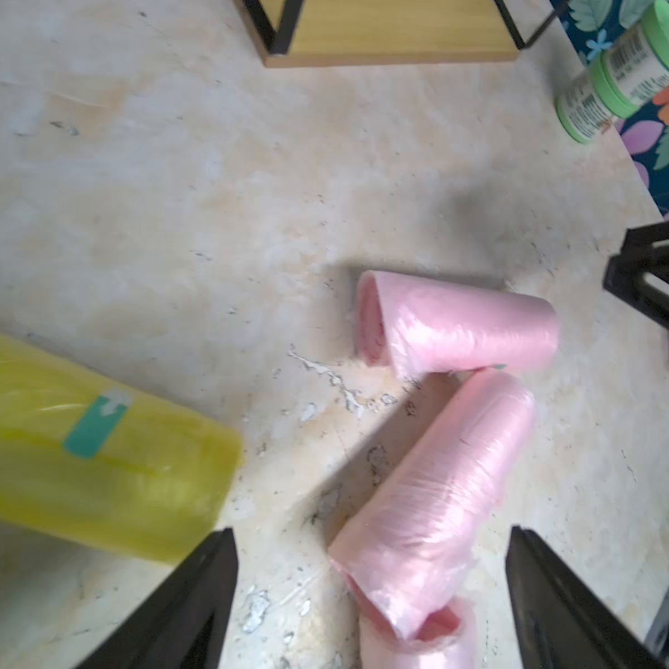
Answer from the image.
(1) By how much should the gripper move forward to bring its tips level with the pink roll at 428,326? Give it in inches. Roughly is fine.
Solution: around 5 in
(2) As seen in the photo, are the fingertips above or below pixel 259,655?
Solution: above
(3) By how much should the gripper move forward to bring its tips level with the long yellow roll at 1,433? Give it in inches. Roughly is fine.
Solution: around 1 in
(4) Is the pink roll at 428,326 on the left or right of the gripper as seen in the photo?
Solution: right
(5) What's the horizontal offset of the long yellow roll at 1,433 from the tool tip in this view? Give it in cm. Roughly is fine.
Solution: left by 12 cm
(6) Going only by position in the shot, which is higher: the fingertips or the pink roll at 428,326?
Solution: the pink roll at 428,326
